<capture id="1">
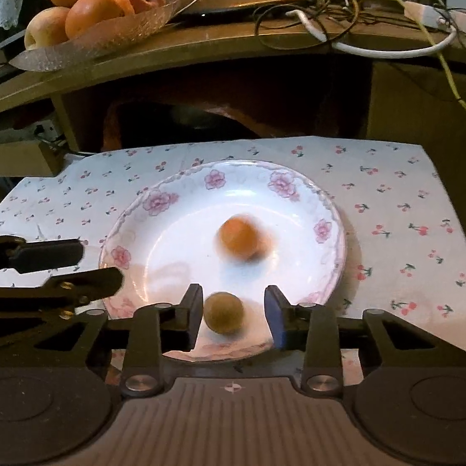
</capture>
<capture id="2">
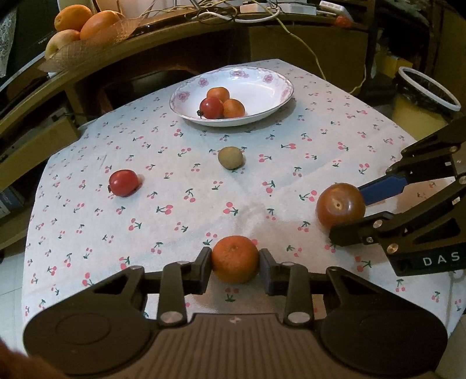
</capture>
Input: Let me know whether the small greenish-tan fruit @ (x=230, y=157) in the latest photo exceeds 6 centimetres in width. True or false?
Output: False.
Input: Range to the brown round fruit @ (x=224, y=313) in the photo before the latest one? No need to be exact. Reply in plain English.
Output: Around 18 centimetres.
